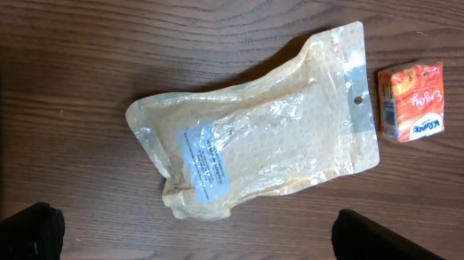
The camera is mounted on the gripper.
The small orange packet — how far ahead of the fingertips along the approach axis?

Along the tool axis, the small orange packet sits beyond the tool tip by 19.7 centimetres.

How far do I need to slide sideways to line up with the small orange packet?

With respect to the gripper tips, the lateral displacement of the small orange packet is 21.1 centimetres right.

